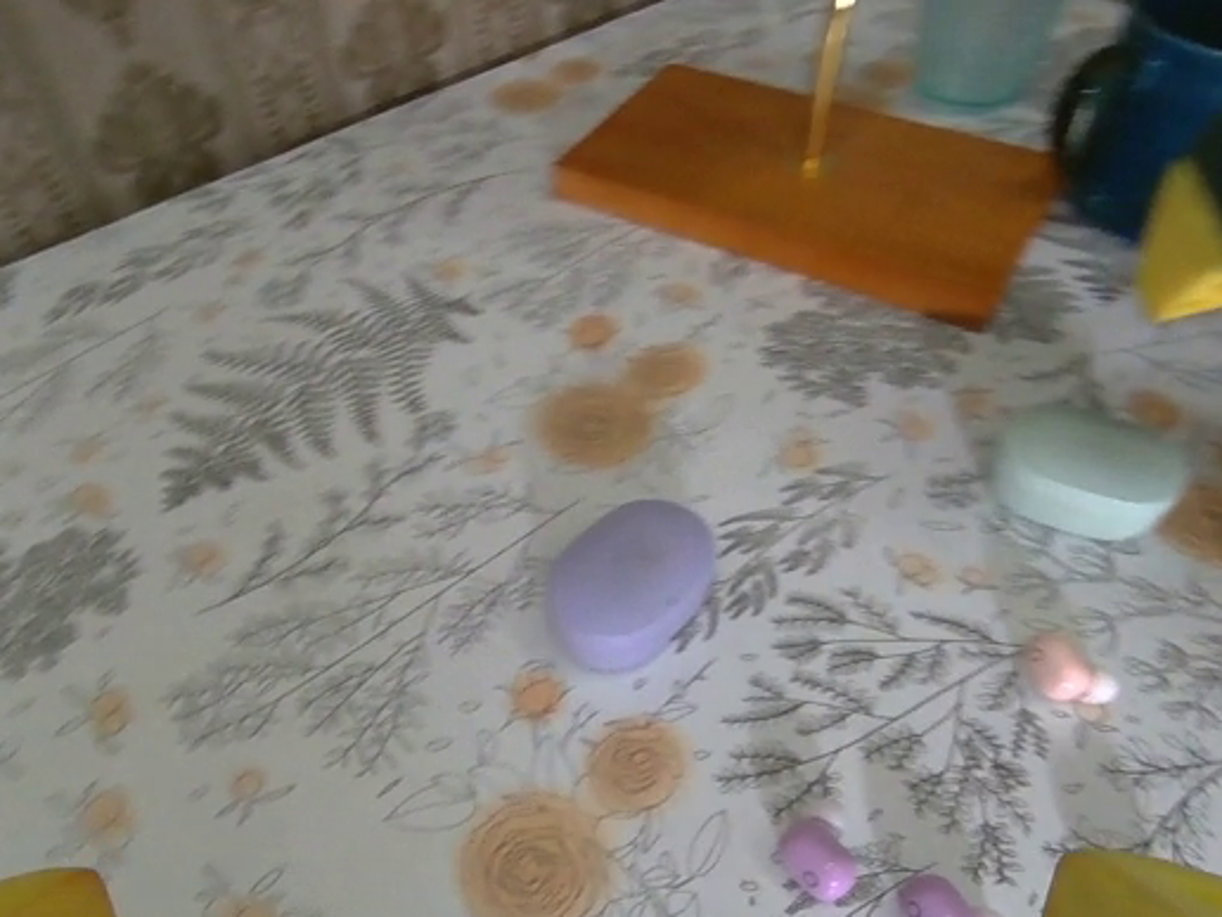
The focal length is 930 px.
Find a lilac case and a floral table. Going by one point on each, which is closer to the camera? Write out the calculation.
Lilac case: at (633, 584), depth ~ 27.9 cm
Floral table: at (268, 451), depth ~ 35.9 cm
Comparison: 27.9 < 35.9
Closer: lilac case
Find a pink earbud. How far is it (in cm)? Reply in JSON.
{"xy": [1069, 671], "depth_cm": 27.0}
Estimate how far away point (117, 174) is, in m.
0.465
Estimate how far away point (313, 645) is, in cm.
30.3
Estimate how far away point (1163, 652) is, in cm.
28.7
